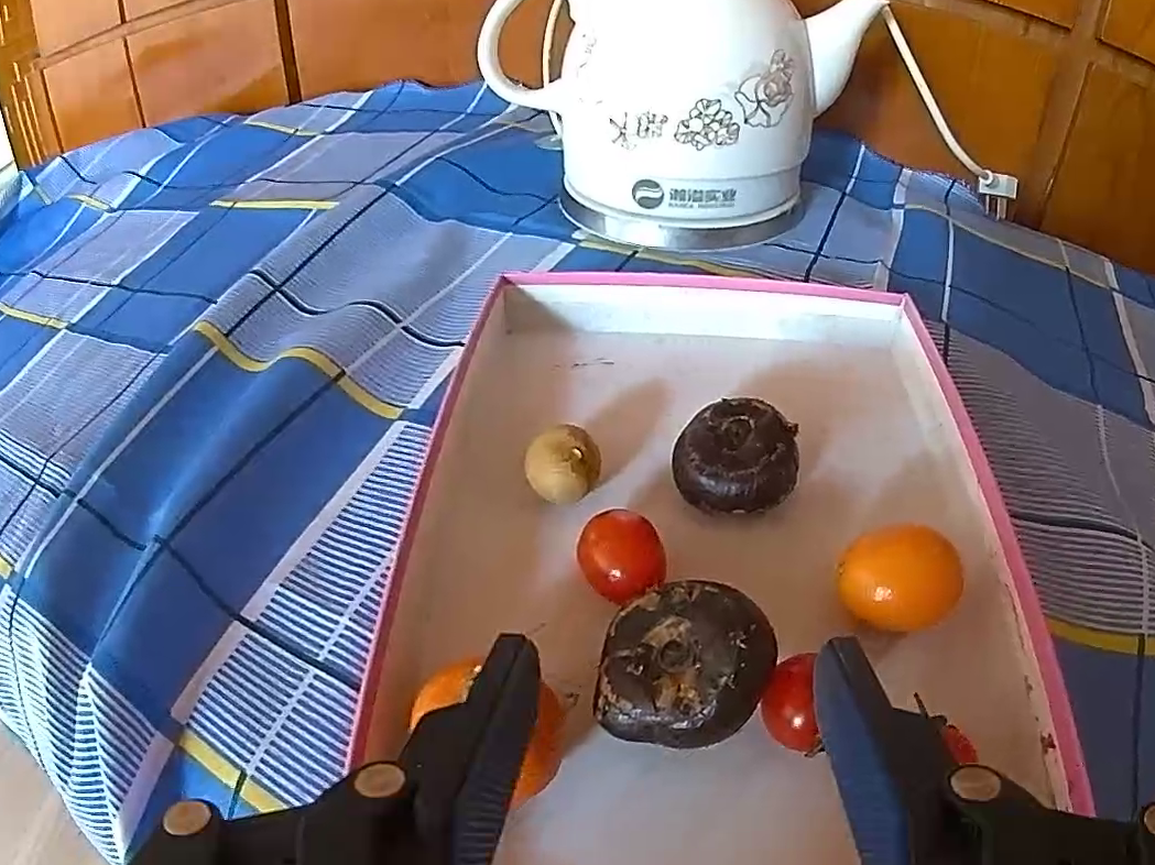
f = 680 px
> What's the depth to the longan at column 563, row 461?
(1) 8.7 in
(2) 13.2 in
1
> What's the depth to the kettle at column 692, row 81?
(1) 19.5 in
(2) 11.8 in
2
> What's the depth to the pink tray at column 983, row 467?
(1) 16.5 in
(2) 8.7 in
2
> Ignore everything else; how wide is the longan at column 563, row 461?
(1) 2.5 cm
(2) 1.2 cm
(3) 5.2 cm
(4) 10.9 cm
1
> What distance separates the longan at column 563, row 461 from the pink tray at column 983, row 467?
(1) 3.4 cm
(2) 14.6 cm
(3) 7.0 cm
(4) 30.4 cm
2
